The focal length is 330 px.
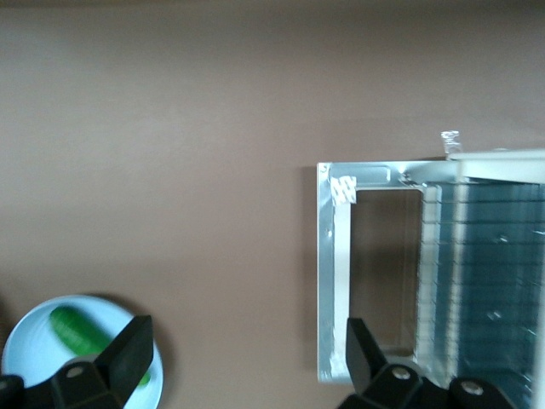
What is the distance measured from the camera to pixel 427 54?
422 mm

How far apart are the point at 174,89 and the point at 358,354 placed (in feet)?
1.375

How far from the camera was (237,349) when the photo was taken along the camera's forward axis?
1.585 ft

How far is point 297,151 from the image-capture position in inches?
17.52

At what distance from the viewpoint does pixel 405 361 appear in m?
0.462

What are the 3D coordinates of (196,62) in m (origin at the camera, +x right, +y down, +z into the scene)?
(-0.106, -0.189, 0.434)

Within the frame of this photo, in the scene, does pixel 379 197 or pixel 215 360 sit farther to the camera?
pixel 215 360

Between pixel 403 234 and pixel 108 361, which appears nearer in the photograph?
pixel 108 361

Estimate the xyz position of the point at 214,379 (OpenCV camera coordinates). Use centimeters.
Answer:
(-9.3, 26.3, 49.0)

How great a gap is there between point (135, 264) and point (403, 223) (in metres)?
0.382

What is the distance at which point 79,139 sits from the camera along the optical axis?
0.451 m

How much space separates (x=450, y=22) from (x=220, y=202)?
1.249 feet

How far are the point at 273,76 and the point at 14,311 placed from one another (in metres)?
0.506

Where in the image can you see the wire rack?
(485, 273)

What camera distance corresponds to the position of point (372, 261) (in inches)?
18.03

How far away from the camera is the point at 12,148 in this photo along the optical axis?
455 millimetres

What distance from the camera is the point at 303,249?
0.461 meters

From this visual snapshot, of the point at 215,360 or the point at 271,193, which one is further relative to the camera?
the point at 215,360
